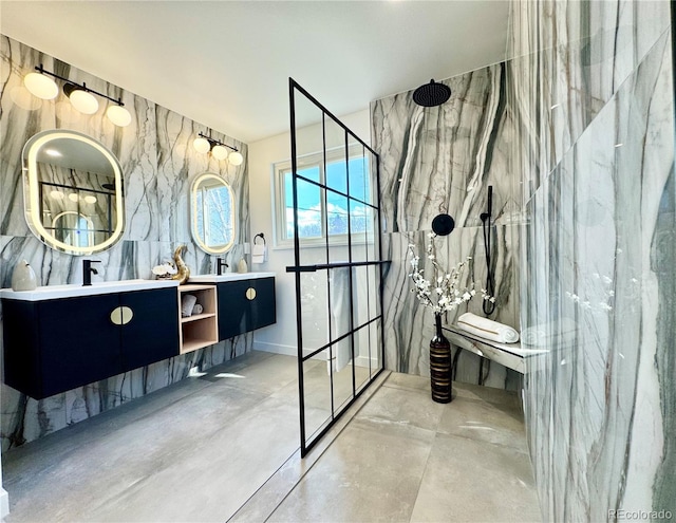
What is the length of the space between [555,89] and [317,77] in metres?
1.99

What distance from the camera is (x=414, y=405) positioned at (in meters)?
2.01

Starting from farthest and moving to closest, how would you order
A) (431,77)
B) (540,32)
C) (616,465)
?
(431,77), (540,32), (616,465)

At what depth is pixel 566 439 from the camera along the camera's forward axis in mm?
712

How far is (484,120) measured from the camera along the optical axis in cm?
224

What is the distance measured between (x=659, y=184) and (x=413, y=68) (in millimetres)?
2386

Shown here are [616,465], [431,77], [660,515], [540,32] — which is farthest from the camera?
[431,77]

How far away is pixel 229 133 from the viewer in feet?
10.5

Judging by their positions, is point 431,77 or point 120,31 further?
point 431,77

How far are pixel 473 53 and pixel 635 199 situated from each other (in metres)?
2.31

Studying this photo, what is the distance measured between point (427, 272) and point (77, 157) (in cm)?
290

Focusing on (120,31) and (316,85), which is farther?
(316,85)

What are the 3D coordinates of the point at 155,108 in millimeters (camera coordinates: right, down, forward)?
(-1679, -1411, 2551)

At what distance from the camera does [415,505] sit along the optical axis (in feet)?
3.97

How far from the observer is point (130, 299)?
1.90 meters

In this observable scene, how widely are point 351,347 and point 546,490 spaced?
1.34 m

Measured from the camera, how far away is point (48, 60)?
1917mm

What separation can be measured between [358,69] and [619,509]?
102 inches

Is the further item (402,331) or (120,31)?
(402,331)

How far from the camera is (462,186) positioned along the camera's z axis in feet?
7.60

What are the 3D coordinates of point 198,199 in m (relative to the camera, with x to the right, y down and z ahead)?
(-1.47, -0.65, 2.91)

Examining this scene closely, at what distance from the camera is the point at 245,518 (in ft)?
3.87

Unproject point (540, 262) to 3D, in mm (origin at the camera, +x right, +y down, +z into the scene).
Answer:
(761, 4, 1041)
